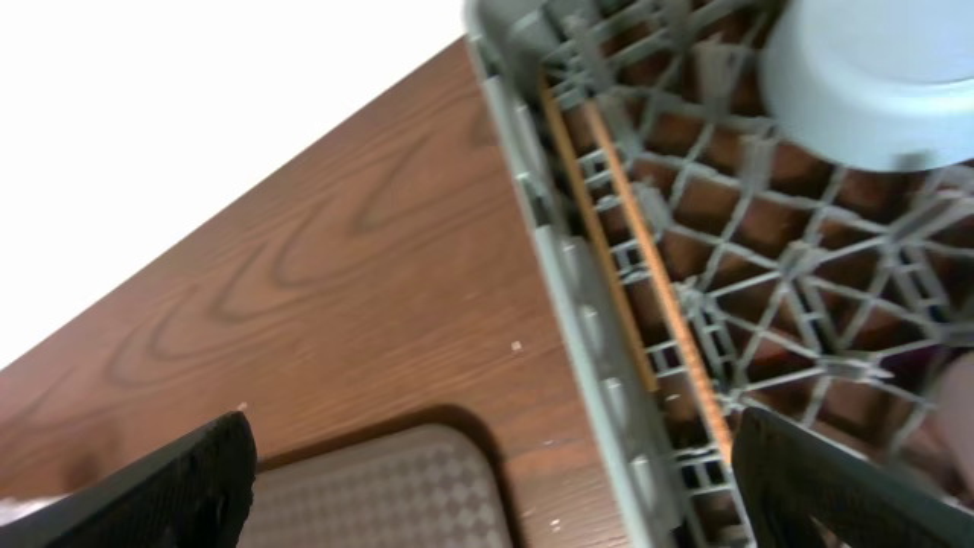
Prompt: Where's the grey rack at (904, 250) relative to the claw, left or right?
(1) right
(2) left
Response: 1

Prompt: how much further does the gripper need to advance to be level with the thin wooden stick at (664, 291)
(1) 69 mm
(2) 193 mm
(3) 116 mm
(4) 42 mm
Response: 2

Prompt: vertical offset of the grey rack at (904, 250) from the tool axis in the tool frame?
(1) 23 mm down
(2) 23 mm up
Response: 1

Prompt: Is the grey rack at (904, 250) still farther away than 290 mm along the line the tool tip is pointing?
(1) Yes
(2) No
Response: 2

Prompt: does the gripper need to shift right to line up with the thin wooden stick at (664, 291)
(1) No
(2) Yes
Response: 2

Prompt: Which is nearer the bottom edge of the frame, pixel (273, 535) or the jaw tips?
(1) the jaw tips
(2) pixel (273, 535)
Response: 2

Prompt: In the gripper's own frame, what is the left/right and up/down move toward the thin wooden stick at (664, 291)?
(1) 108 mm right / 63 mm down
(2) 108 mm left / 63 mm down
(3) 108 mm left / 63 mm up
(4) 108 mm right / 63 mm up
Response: 1

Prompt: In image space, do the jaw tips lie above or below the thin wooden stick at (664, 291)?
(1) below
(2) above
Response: 1

